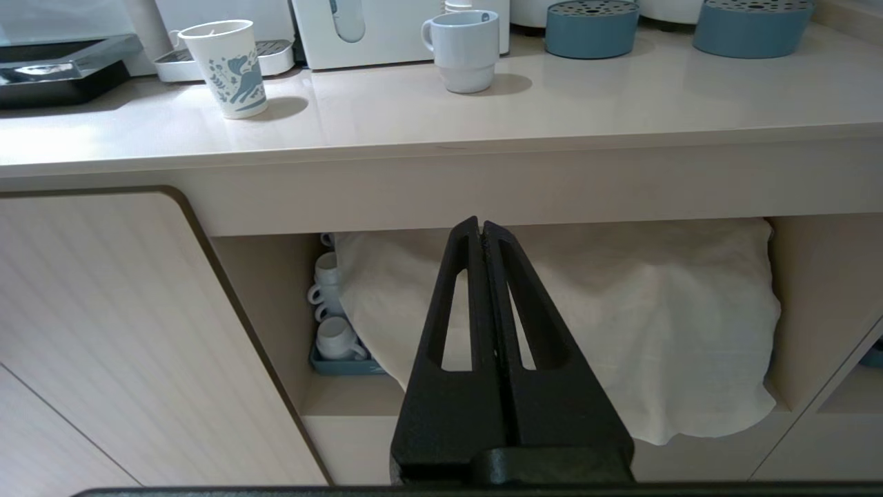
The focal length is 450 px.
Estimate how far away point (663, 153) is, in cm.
43.9
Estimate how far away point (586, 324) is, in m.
0.715
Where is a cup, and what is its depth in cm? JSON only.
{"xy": [461, 33], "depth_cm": 48.3}
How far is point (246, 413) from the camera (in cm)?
74.3
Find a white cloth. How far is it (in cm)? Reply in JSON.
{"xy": [657, 285], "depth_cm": 68.7}
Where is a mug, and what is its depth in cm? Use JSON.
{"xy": [339, 347], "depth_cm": 80.6}
